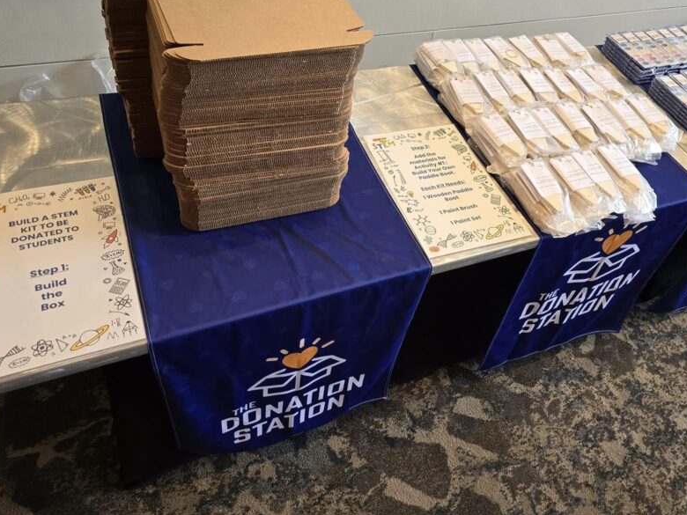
### 200 millimetres of clearance, enough for the blue table runner at (268, 303)?
No.

### Give an estimate of the distance between the printed instruction card at (44, 280) and the blue table runner at (268, 303). Report lengths in millimetres. Digits only.
262

### Estimate depth: the printed instruction card at (44, 280). Report lengths in millimetres. Digits only.
880

### Depth to the blue table runner at (268, 303), please. Report lengths in millimetres. Digits only.
906

